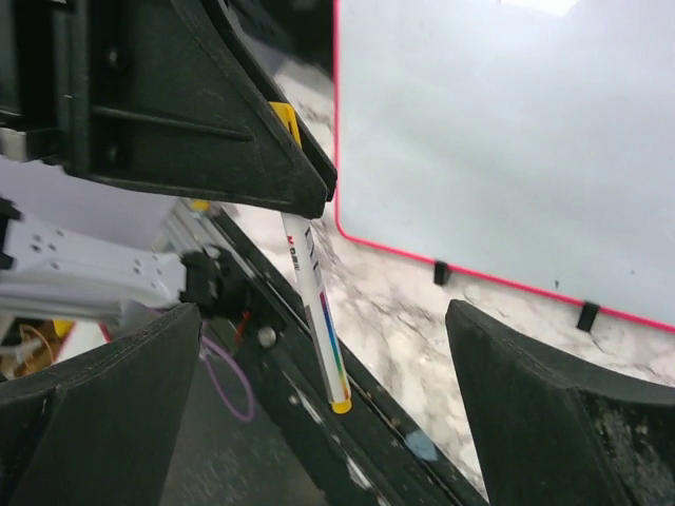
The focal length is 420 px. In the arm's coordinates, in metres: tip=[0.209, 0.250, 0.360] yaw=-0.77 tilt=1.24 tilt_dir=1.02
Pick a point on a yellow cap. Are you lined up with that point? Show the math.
Yellow cap: pixel (341, 408)
Where the gripper would land, going straight down: (515, 358)
Gap right in the image ≈ -0.025 m
Gap up in the image ≈ -0.036 m
Image right, in the arm's axes = (cos(yaw), sin(yaw)) = (cos(-0.77), sin(-0.77)) = (0.718, -0.696)
Image up, in the arm's axes = (-sin(yaw), cos(yaw)) = (0.696, 0.718)
Move = gap right × image right + gap up × image up = -0.025 × (0.718, -0.696) + (-0.036) × (0.696, 0.718) = (-0.043, -0.008) m
Goal = tip + move = (0.209, 0.250) + (-0.043, -0.008) = (0.166, 0.242) m
Length of the move = √((-0.043)² + (-0.008)²) = 0.044 m
Lined up (within 0.02 m)? 0.044 ≥ 0.02, so no
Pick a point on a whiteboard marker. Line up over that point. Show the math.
Whiteboard marker: pixel (299, 231)
Where the gripper would land, going straight down: (515, 358)
Gap right in the image ≈ -0.009 m
Gap up in the image ≈ 0.031 m
Image right, in the arm's axes = (cos(yaw), sin(yaw)) = (cos(-0.77), sin(-0.77)) = (0.718, -0.696)
Image up, in the arm's axes = (-sin(yaw), cos(yaw)) = (0.696, 0.718)
Move = gap right × image right + gap up × image up = -0.009 × (0.718, -0.696) + 0.031 × (0.696, 0.718) = (0.015, 0.029) m
Goal = tip + move = (0.209, 0.250) + (0.015, 0.029) = (0.224, 0.279) m
Length of the move = √(0.015² + 0.029²) = 0.033 m
Already lined up (within 0.02 m)? 0.033 ≥ 0.02, so no
